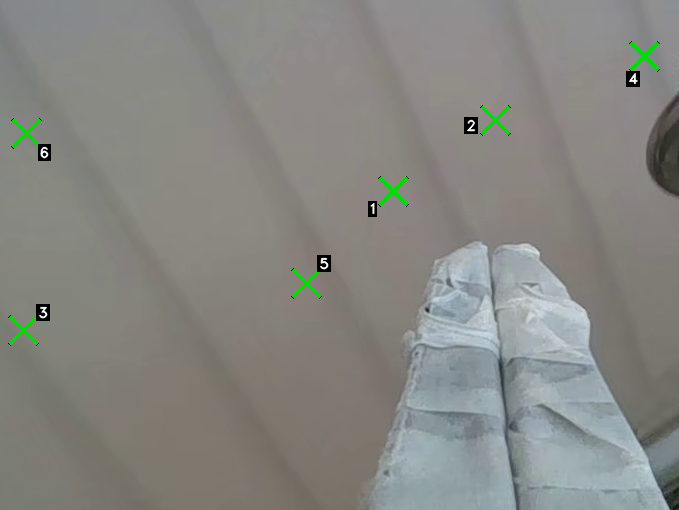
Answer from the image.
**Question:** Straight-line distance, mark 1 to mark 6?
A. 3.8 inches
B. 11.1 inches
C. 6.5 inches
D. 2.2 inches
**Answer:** C

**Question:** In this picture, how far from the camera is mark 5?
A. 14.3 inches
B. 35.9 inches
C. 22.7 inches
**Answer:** A

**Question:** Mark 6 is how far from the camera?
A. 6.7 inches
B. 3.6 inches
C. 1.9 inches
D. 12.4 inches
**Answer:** D

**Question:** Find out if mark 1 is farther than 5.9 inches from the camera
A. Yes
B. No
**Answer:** A

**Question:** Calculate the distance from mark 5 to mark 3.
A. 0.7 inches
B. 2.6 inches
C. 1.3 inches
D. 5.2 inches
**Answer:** D

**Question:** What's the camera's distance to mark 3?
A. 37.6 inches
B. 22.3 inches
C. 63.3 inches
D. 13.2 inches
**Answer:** D

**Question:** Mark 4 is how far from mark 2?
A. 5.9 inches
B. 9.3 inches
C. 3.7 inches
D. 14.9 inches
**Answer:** C

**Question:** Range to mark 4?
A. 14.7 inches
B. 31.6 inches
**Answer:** A

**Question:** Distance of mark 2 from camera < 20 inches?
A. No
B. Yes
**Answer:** B

